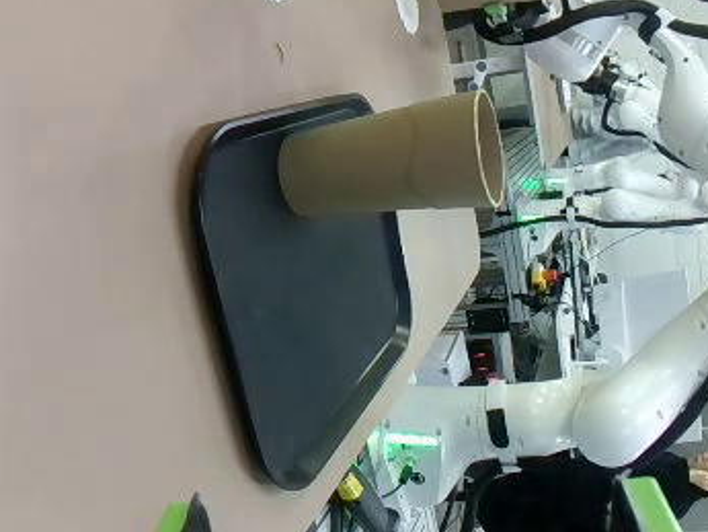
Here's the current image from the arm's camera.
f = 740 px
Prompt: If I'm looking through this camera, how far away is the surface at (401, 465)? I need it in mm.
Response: 1050 mm.

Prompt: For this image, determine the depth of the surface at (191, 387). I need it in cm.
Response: 43.7 cm.

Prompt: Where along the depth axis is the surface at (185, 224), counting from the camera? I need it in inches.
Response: 17.7 in.

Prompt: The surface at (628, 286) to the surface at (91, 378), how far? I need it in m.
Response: 2.518 m.

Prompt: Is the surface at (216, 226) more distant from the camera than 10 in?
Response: Yes.

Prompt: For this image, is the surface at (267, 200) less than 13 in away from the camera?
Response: No.

